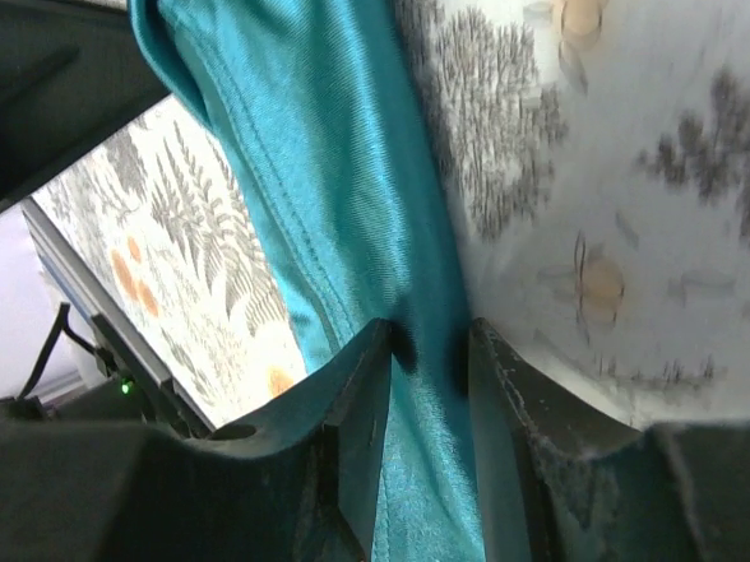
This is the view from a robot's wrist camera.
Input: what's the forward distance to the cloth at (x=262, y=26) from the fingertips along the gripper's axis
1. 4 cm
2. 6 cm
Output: 2.
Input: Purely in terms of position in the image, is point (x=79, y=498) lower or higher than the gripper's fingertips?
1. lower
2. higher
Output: 1.
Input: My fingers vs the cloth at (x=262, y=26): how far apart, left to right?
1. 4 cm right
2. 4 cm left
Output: 2.
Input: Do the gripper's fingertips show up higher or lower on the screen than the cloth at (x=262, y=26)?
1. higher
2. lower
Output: 2.
